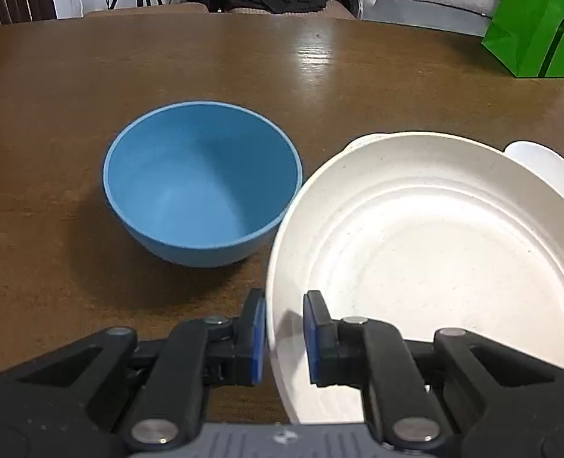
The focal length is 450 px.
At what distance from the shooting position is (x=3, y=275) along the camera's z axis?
1.081 feet

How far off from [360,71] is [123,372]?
563 millimetres

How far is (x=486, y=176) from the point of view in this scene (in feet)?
0.734

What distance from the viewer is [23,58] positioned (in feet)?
1.659

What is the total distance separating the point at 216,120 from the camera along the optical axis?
15.09 inches

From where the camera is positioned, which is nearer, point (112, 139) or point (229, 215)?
point (229, 215)

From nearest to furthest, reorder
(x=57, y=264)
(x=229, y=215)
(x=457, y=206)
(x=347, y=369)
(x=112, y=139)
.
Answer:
(x=347, y=369) < (x=457, y=206) < (x=57, y=264) < (x=229, y=215) < (x=112, y=139)

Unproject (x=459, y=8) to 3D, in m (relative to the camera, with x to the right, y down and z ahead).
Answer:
(1.195, -1.456, 2.571)

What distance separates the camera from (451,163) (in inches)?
8.69

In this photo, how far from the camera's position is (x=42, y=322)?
12.33 inches

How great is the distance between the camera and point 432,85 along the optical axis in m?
0.581

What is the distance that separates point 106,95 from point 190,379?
47.9 cm

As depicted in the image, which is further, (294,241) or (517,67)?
(517,67)

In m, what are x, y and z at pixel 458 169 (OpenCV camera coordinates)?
(0.093, -0.030, 0.222)

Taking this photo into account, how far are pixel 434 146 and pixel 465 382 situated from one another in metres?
0.165

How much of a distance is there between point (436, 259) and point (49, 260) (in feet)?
1.006

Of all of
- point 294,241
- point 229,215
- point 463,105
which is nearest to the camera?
point 294,241

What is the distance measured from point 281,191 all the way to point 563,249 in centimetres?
21.8

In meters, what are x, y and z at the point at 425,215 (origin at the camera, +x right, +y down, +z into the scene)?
(0.071, -0.006, 0.213)

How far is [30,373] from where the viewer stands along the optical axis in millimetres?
72

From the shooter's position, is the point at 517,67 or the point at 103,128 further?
the point at 517,67

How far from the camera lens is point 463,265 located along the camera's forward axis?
20.5cm

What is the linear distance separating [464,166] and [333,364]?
15.9 cm
